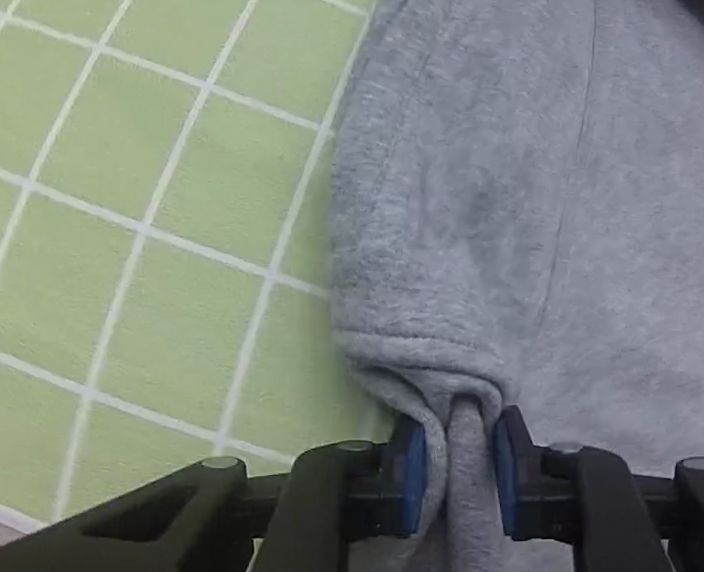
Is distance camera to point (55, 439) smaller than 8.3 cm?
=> No
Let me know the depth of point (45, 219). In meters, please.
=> ~0.15 m
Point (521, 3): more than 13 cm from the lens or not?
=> Yes
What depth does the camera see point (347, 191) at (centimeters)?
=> ~15 cm
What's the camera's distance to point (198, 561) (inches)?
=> ~3 in
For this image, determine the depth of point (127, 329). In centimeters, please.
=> ~15 cm
